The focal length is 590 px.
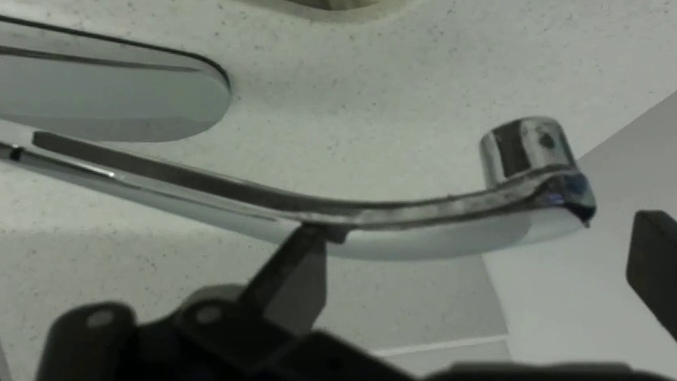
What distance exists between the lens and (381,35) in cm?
29.2

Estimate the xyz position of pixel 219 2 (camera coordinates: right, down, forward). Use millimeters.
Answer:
(-51, -81, 250)

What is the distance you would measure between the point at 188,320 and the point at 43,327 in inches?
10.99

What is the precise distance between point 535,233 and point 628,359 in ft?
1.322

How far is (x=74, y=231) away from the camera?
1.239 feet

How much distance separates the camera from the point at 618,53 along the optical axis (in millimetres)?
357

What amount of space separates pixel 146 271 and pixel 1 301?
0.082 metres

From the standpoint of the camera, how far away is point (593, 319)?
0.507 m

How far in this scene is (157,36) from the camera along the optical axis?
257 millimetres

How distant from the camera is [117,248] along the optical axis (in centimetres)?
38.8

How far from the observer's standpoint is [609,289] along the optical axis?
509 mm

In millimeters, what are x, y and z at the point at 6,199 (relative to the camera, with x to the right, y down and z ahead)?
(-186, 4, 340)

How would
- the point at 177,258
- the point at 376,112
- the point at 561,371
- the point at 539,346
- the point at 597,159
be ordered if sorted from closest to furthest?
the point at 561,371 < the point at 376,112 < the point at 177,258 < the point at 539,346 < the point at 597,159

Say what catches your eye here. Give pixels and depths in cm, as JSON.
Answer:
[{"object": "oval silver metal base plate", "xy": [108, 97], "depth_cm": 26.5}]

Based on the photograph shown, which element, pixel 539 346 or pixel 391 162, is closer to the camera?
pixel 391 162

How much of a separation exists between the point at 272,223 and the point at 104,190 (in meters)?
0.058

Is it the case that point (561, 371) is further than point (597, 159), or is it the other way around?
point (597, 159)

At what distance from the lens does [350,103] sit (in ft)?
1.104
